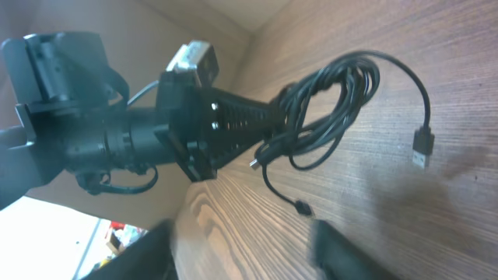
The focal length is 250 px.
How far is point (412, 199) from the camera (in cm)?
22.0
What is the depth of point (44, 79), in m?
0.20
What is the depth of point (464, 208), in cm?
18.6
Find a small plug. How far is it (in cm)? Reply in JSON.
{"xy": [421, 152], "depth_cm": 22.6}
